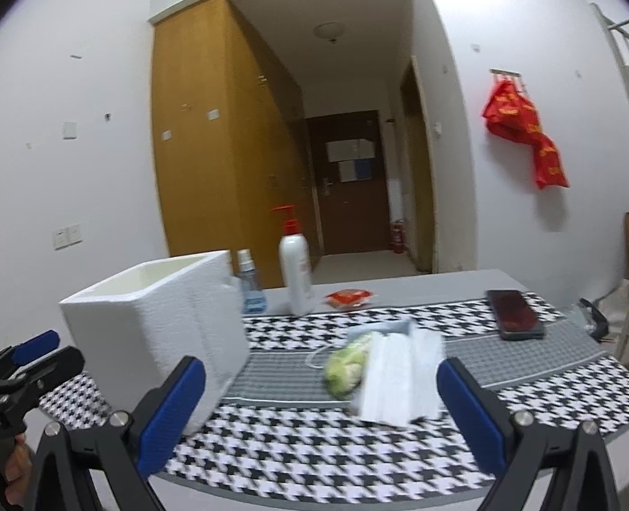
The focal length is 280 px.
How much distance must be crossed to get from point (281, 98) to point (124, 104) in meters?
1.73

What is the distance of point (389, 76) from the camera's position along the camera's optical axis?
9.753 feet

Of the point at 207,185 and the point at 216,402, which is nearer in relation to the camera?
the point at 216,402

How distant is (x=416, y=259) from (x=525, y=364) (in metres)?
2.84

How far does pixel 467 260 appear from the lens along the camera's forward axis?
1440mm

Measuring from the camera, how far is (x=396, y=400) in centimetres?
24.3

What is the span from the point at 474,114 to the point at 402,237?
2.72 metres

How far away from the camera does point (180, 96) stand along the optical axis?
143.6 cm

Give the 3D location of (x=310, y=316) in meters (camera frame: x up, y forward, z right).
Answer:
(-0.112, 0.507, -0.008)

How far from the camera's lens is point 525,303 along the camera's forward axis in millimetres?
376

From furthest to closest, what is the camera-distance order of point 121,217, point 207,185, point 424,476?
point 207,185
point 121,217
point 424,476

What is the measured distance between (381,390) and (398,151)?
3686 millimetres

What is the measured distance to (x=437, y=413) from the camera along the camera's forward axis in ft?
0.74

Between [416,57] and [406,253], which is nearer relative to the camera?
[416,57]

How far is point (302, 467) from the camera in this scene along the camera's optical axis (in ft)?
0.63

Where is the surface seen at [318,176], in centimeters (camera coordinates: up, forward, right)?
(115.4, 394.6, 5.0)

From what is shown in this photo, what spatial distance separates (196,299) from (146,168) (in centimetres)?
166.2

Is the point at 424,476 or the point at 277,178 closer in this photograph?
the point at 424,476

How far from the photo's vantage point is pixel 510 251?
4.070 feet

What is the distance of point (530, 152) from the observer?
109.3 cm

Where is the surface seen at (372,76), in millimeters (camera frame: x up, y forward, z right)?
(2595, 3355, 810)

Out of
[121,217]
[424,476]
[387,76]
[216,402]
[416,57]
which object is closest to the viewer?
[424,476]

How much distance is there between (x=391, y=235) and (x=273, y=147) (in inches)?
92.45
